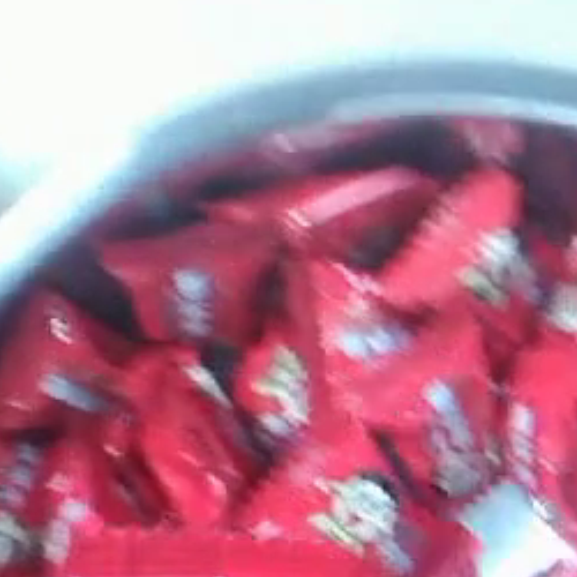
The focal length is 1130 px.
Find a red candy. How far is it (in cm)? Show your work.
Position in the image: (192, 278)
Edge pixels: (119, 277), (260, 285)
Apparent span = √((260 − 119)² + (285 − 277)²) = 141 px
Physical span ≈ 2.6 cm
Distance from the camera = focal length × physical span / apparent span = 1130 × 2.6 / 141 = 20.8 cm
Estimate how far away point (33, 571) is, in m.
0.224
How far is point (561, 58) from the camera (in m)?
0.223
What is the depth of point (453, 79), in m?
0.190
